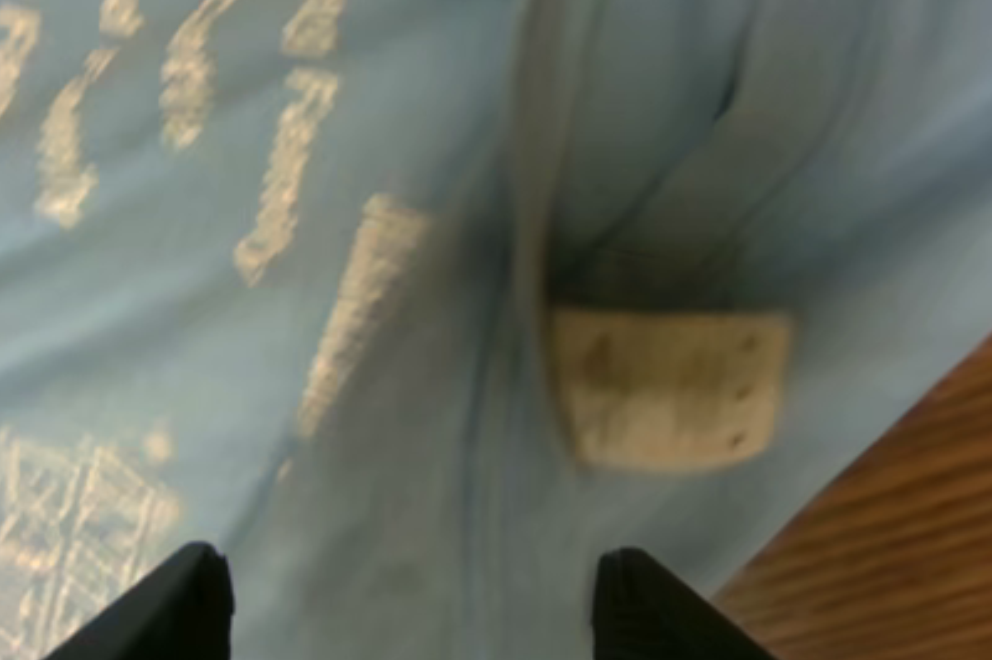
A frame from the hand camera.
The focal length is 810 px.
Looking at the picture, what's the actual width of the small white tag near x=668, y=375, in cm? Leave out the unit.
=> 3.7
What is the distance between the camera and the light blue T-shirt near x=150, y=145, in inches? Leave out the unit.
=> 5.8
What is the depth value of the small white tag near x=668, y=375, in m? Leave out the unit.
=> 0.137
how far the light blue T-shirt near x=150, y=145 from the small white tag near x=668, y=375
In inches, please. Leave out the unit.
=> 4.0
